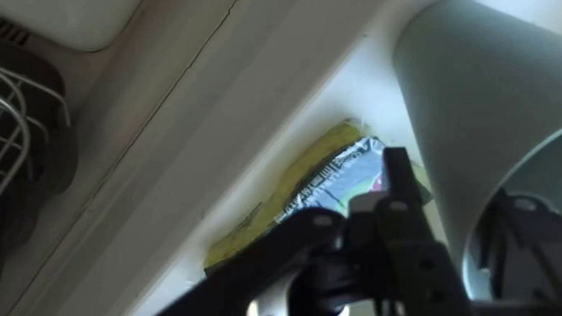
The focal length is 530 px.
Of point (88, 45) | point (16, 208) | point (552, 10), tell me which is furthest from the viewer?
point (88, 45)

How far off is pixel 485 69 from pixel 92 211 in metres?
0.40

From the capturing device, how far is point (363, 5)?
0.24 meters

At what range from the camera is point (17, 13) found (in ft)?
1.42

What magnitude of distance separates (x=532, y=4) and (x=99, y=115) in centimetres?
36.6

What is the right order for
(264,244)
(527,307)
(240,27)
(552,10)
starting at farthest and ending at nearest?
1. (240,27)
2. (552,10)
3. (264,244)
4. (527,307)

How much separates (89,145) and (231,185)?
0.797 ft

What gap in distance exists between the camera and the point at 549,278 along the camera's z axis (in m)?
0.09

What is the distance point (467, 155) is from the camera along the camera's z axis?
146mm

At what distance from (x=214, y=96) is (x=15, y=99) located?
7.37 inches

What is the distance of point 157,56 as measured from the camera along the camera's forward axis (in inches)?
17.29

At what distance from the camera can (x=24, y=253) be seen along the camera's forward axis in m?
0.51

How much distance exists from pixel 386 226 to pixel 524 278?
0.03 meters

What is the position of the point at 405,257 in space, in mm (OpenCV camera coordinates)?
(24, 19, 99)

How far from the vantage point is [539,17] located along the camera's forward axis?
0.821 ft

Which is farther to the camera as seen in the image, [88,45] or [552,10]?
[88,45]

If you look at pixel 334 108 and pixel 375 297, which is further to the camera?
pixel 334 108

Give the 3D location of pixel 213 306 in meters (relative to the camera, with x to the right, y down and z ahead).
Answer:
(-0.012, 0.026, 0.096)

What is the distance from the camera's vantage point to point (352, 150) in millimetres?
251

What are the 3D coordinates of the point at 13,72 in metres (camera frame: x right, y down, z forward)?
(-0.202, -0.066, 0.422)

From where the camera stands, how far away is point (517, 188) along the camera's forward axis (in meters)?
0.20

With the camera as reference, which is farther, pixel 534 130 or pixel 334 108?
pixel 334 108

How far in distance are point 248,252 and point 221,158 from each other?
0.19 m
